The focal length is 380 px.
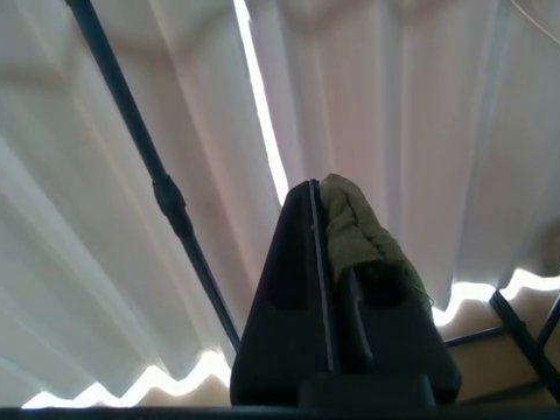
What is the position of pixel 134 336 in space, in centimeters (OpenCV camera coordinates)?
(-39.4, 34.4, 104.5)

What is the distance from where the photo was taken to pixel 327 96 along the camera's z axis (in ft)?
2.198

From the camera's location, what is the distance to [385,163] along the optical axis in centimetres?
76.0

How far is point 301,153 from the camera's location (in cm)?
69.7

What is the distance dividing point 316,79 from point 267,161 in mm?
169

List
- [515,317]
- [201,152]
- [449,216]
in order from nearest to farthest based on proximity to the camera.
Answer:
1. [201,152]
2. [449,216]
3. [515,317]

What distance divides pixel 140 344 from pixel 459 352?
2.983 ft

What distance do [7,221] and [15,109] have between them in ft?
0.914

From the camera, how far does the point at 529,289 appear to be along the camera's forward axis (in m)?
1.177

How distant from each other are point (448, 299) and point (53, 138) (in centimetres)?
108.2

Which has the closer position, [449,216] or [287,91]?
[287,91]

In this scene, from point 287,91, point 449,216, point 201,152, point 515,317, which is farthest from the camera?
point 515,317

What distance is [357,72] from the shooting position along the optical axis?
63.6 centimetres

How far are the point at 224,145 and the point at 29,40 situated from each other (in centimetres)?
31.9

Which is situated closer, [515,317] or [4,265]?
[4,265]

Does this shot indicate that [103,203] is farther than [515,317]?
No

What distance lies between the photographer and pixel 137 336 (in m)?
1.034

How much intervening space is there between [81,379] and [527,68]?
136.9 cm

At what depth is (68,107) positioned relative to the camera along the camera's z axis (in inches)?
24.01

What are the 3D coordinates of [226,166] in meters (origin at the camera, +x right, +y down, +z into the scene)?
(-0.102, -0.085, 0.739)

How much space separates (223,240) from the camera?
0.884m

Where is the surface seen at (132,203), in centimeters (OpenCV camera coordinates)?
(-29.3, -1.3, 76.7)

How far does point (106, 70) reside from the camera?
1.280ft
